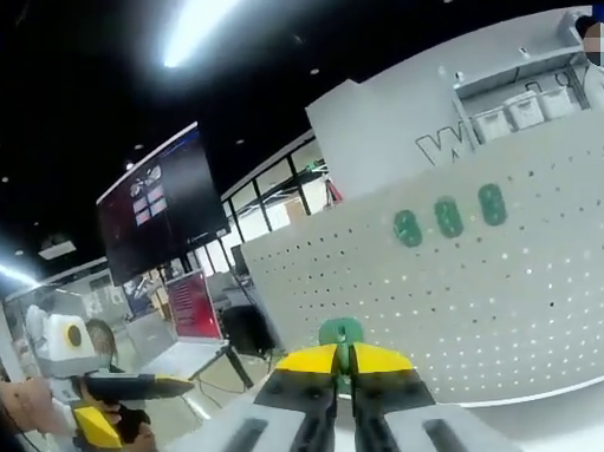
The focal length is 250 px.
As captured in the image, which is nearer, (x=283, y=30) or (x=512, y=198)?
(x=512, y=198)

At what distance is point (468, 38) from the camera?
1.67 meters

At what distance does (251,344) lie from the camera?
251.8cm

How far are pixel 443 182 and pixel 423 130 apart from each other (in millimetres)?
2593

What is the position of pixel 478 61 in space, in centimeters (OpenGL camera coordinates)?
(174.9, 176.4, -170.3)

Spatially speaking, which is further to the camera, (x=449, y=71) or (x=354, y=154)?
(x=354, y=154)

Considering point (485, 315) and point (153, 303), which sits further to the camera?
point (153, 303)

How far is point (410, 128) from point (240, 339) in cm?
307.3

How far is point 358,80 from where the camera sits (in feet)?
8.88

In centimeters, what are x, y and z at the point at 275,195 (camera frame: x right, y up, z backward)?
(-50.2, 58.3, -475.7)

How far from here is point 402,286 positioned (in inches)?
11.56

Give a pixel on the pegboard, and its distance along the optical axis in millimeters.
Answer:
(504, 292), 207 millimeters

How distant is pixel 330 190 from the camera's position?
292.6cm

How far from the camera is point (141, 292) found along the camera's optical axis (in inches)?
160.38

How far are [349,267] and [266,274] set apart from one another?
193 mm

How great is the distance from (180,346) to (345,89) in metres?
3.05

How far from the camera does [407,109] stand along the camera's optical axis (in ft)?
7.87

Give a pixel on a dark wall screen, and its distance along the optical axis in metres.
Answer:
(161, 203), 0.697 metres

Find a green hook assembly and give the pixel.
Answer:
[341, 332]

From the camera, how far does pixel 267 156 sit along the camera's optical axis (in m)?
4.43
